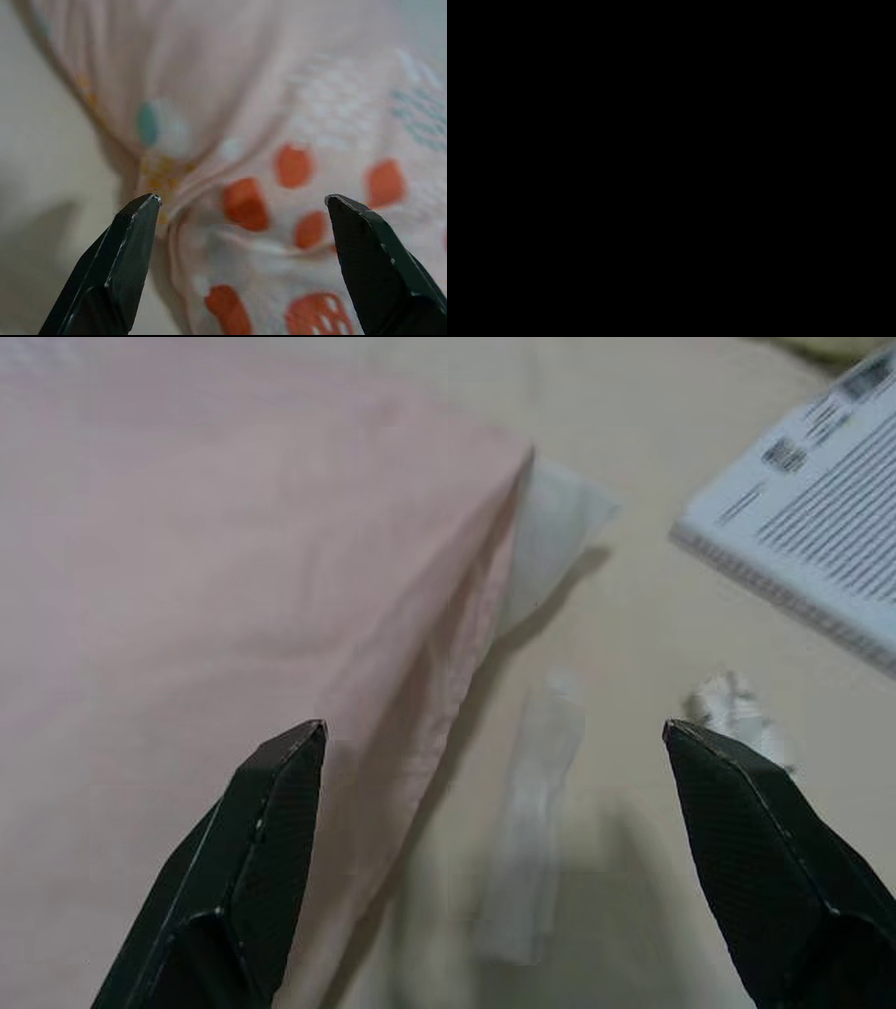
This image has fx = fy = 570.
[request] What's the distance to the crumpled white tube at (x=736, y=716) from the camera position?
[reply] The distance from the camera to the crumpled white tube at (x=736, y=716) comes out to 0.203 m.
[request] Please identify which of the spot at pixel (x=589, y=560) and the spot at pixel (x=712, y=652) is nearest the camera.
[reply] Of the spot at pixel (x=589, y=560) and the spot at pixel (x=712, y=652), nearest the camera position is the spot at pixel (x=712, y=652).
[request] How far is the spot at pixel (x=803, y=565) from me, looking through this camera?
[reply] Along the camera's viewing axis, the spot at pixel (x=803, y=565) is 0.228 m out.
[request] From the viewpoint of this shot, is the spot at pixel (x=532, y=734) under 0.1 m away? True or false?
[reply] false
